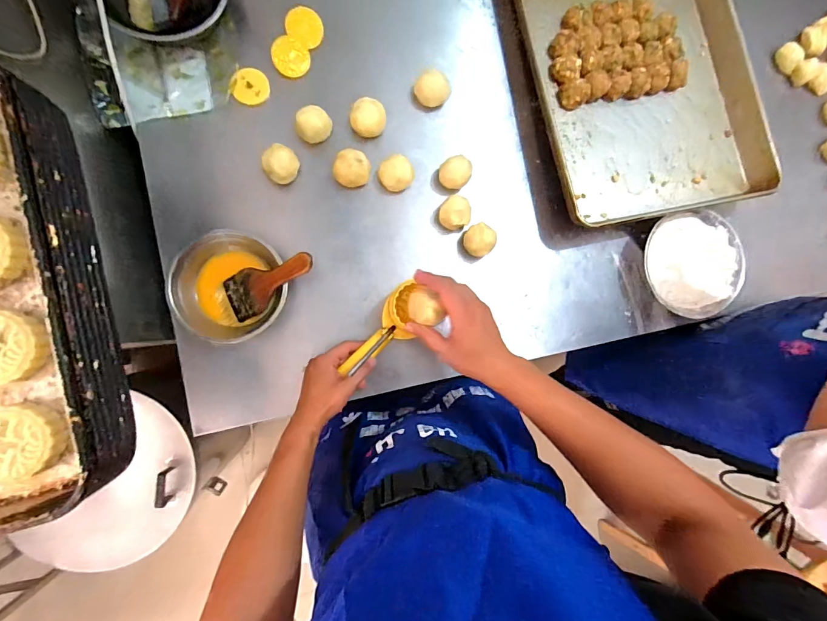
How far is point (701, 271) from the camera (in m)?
0.65
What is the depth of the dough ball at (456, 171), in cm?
64.1
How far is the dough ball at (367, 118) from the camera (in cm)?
63.0
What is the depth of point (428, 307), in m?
0.47
